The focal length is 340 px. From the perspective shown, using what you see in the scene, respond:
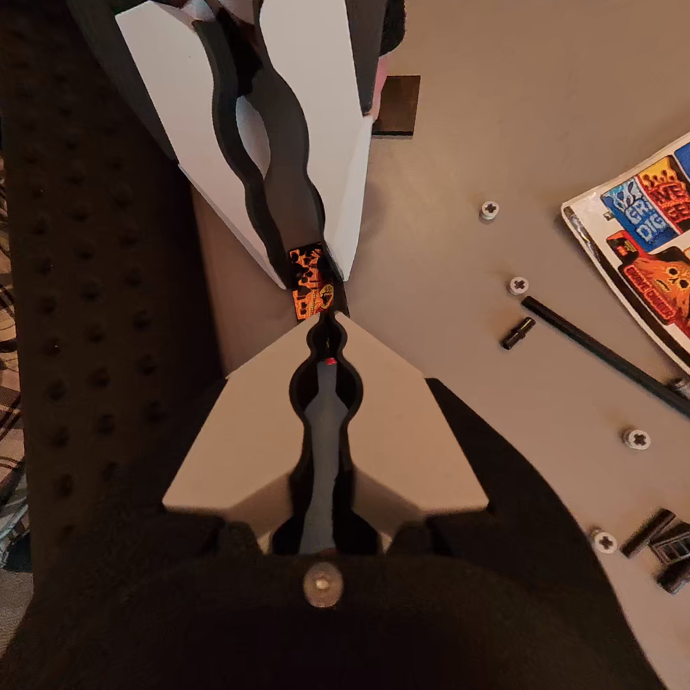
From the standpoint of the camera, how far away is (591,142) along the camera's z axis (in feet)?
0.547

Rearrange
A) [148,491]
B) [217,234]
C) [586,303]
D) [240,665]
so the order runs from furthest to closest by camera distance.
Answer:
[217,234], [586,303], [148,491], [240,665]

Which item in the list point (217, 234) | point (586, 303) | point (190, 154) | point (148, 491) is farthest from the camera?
point (217, 234)

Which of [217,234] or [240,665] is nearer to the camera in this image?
[240,665]

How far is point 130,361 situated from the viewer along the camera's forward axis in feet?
0.500

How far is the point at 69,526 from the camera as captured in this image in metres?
0.142

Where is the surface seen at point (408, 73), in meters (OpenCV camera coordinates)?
(0.032, -0.142, 0.183)

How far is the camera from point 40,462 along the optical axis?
14.9 cm

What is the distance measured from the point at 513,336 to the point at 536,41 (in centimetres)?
15.3

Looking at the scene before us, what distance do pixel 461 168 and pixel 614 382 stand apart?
118 mm

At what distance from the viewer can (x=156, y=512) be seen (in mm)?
60

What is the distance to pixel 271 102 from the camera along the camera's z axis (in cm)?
19.0

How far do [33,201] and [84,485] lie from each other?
149 mm

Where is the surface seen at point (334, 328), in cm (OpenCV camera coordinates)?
(-0.5, -0.6, 12.4)

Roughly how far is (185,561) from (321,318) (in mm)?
86

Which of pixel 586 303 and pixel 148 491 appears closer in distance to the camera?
pixel 148 491

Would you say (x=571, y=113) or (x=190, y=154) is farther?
(x=571, y=113)

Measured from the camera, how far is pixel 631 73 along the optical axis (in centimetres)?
17.0

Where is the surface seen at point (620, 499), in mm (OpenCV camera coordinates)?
(108, 61, 141)

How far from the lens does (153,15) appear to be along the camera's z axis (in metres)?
0.100

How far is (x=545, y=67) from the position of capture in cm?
17.5

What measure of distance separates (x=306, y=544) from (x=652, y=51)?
27.8cm

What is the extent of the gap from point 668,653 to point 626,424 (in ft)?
0.268
